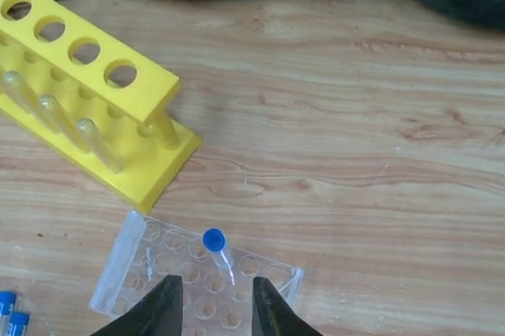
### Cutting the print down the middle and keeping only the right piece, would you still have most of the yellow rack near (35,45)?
no

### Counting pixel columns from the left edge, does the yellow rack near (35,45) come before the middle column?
yes

